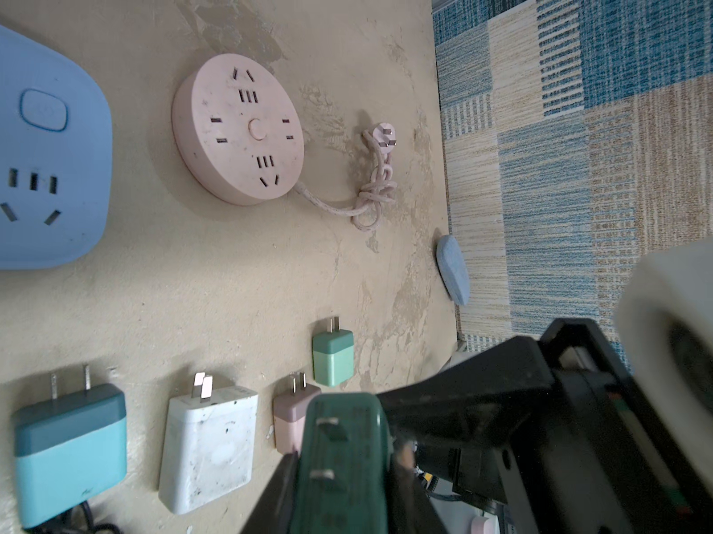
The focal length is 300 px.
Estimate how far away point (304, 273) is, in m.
0.293
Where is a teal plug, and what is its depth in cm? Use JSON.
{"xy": [69, 430], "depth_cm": 14.1}
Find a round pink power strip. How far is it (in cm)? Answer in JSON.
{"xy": [235, 123], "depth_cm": 21.0}
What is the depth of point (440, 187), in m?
0.593
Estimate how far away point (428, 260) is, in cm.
54.4
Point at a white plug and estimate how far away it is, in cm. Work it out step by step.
Pixel: (209, 443)
Edge pixels: (164, 440), (253, 450)
Apparent size = √((253 - 164)² + (450 - 440)²) = 90 px
Actual size ≈ 5.7 cm
Depth = focal length · actual size / apparent size = 300 · 5.7 / 90 = 19.0 cm
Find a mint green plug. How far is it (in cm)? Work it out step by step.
Pixel: (331, 343)
Edge pixels: (313, 352), (353, 351)
Apparent size = √((353 - 313)² + (352 - 351)²) = 40 px
Actual size ≈ 4.3 cm
Depth = focal length · actual size / apparent size = 300 · 4.3 / 40 = 32.2 cm
